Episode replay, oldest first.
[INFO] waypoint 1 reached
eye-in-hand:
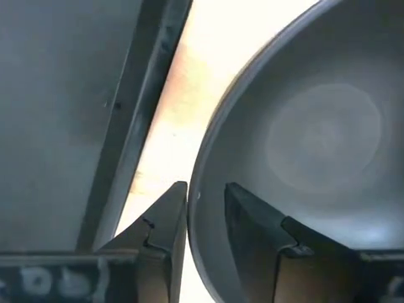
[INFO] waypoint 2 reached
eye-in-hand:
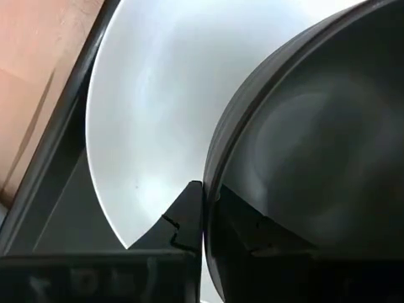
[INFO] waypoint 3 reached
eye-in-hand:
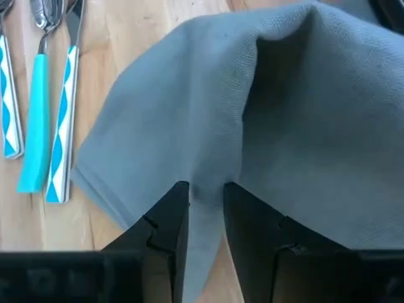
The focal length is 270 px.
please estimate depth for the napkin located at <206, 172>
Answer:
0.115 meters
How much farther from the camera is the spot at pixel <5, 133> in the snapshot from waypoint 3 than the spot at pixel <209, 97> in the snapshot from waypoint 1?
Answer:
0.067 meters
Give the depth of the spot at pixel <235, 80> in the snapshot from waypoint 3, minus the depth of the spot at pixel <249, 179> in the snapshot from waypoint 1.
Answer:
-0.034 meters
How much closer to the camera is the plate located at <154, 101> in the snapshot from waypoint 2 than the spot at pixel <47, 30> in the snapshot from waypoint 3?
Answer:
0.063 meters
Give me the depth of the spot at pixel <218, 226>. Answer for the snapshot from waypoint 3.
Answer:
0.125 meters
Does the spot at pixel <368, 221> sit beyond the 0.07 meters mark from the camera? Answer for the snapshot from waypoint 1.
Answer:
yes
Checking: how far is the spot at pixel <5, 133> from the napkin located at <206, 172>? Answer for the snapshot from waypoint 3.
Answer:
0.190 meters
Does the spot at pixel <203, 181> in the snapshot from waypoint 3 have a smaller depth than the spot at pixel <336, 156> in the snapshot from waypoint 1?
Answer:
yes
